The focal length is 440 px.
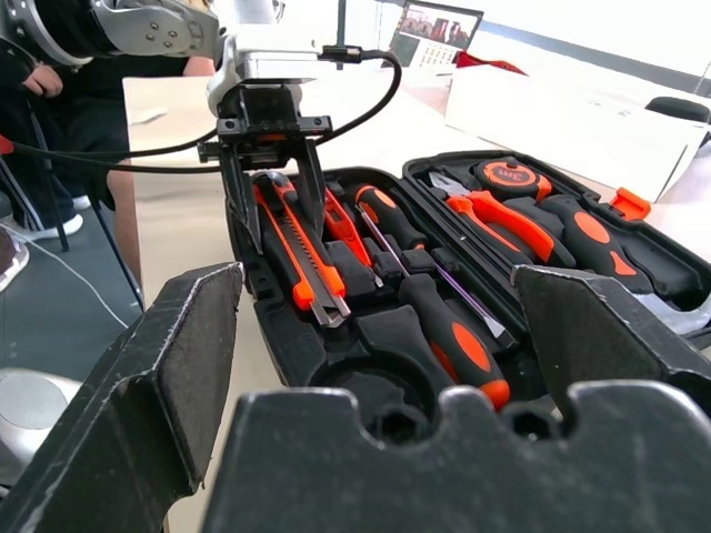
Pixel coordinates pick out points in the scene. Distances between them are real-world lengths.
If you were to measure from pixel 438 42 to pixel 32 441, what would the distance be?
3.492 ft

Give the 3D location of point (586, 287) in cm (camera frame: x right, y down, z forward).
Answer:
(4.0, 0.4, 7.5)

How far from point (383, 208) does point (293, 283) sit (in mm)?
115

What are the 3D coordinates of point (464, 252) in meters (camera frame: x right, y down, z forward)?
(0.074, -0.006, 0.288)

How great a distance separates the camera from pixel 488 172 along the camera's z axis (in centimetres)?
38.7

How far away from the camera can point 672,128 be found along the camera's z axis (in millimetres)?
426

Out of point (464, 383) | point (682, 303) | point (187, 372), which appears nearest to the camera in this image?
point (187, 372)

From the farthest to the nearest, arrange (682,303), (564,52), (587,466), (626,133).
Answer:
(564,52) → (626,133) → (682,303) → (587,466)

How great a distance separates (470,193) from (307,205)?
5.55 inches

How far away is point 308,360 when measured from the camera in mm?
216

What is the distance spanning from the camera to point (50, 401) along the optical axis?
35.9cm

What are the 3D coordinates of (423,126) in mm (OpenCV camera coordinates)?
(92, -175, 566)

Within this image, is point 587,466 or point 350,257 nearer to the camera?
point 587,466

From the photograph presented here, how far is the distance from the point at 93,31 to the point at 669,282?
426 mm

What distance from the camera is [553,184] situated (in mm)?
385

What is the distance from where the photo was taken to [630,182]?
436mm

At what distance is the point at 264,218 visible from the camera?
0.930 ft

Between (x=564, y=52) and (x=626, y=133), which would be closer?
(x=626, y=133)

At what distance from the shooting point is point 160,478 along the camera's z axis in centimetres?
6.4

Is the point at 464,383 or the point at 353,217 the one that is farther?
the point at 353,217

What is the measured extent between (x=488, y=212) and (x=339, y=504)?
0.33 metres

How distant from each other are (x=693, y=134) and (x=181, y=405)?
1.677 ft

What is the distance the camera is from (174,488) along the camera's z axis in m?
0.07
